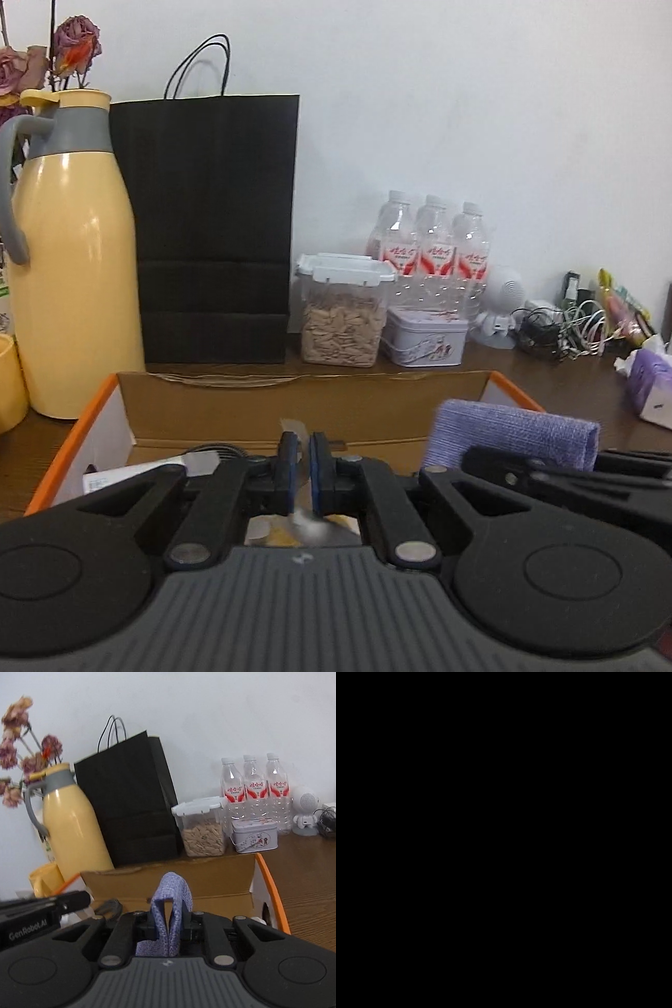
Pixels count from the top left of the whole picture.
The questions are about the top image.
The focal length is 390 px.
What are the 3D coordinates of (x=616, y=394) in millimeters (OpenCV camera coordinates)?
(439, 86, 478)

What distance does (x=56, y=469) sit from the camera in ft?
0.51

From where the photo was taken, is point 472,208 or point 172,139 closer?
point 172,139

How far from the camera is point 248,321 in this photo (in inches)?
18.20

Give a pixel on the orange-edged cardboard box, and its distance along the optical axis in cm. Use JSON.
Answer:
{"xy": [307, 408], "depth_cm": 31.2}

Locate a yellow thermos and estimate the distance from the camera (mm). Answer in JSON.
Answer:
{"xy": [74, 289], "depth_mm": 278}

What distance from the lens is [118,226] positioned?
30.3 centimetres

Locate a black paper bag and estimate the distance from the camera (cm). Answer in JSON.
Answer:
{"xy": [211, 233], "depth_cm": 42.3}

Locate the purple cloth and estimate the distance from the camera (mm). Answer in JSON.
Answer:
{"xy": [511, 434], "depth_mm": 177}

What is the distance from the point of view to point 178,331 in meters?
0.45

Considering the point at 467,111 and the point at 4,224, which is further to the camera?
the point at 467,111

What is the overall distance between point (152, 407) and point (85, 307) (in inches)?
4.39

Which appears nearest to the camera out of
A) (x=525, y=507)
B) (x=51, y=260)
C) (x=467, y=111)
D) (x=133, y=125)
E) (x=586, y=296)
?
(x=525, y=507)

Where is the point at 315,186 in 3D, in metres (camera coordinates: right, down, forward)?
(-0.027, -0.220, 0.538)

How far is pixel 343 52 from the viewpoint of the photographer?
0.47m

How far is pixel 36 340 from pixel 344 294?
0.34 meters

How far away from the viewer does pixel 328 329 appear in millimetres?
474

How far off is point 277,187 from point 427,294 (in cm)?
27.7

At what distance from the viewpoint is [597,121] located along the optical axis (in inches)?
23.01

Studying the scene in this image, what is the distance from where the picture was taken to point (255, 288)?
452mm

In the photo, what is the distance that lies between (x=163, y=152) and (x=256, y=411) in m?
0.32
